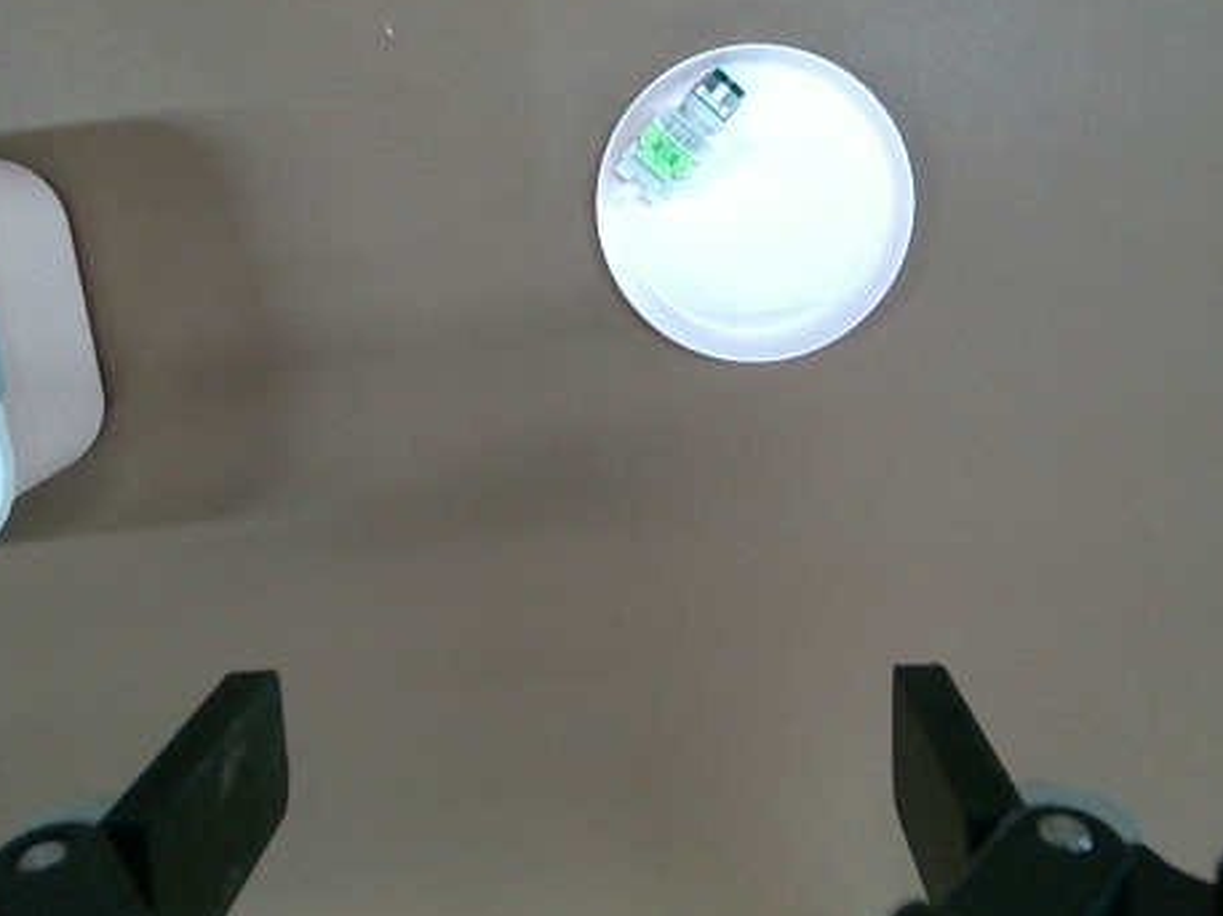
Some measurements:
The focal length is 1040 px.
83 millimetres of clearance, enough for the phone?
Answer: not found
